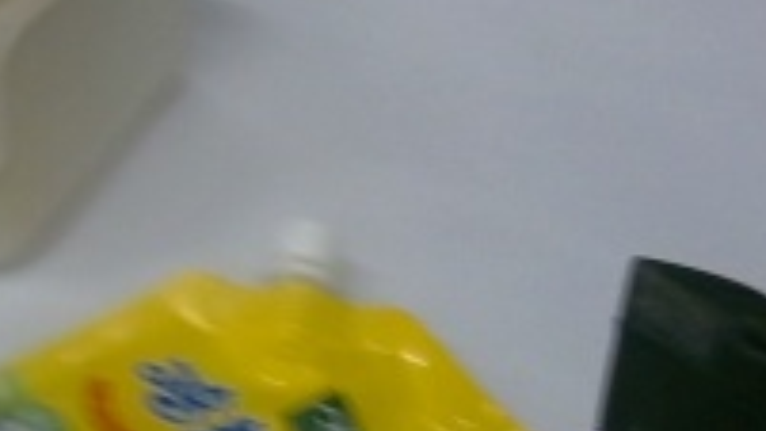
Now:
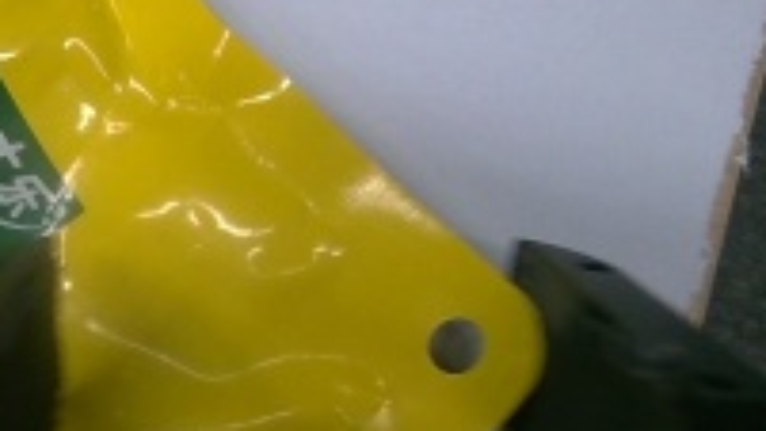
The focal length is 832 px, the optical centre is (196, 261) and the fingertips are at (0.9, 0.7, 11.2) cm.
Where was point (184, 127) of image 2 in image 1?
out of view
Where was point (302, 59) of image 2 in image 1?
[525, 418]
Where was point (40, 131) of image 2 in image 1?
out of view
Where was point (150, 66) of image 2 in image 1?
[441, 415]
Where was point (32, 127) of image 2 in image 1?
out of view
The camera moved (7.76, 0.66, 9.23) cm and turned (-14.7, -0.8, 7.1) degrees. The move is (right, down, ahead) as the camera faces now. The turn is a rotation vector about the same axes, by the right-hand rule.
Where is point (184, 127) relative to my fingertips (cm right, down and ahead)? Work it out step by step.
Same point in image 1: out of view, so can't triangulate
Depth ≈ 12.0 cm
Right of the camera = (x - centre x) · depth / focal length = (184 - 196) · 12.0 / 832 = -0.2 cm
Down from the camera = (y - centre y) · depth / focal length = (127 - 261) · 12.0 / 832 = -1.9 cm
Offset = (right, down, depth) - fingertips = (-0.2, -1.9, 12.0) - (0.9, 0.7, 11.2) = (-1.1, -2.6, 0.8) cm
Would closing now pinch that exact spot? no
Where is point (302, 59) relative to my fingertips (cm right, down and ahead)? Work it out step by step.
Same point in image 1: (525, 418)
Lens distortion: small
With the camera's turn undone = (525, 418) rotated by (14.7, 0.8, -7.1) degrees = (539, 161)
Disparity in x = 539 - 302 = 237 px
Pixels from centre = 539 - 196 = 343 px
Depth = (focal length · move right - pixels from centre · move ahead) / disparity = (832 · 7.76 - 343 · 9.23) / 237 = (6456.32 - 3165.89) / 237 = 3290.43 / 237 = 13.9 cm
Right of the camera = (x - centre x) · depth / focal length = (302 - 196) · 13.9 / 832 = 1.8 cm
Down from the camera = (y - centre y) · depth / focal length = (59 - 261) · 13.9 / 832 = -3.4 cm
Offset = (right, down, depth) - fingertips = (1.8, -3.4, 13.9) - (0.9, 0.7, 11.2) = (0.9, -4.1, 2.7) cm
Would closing now pinch that exact spot? no
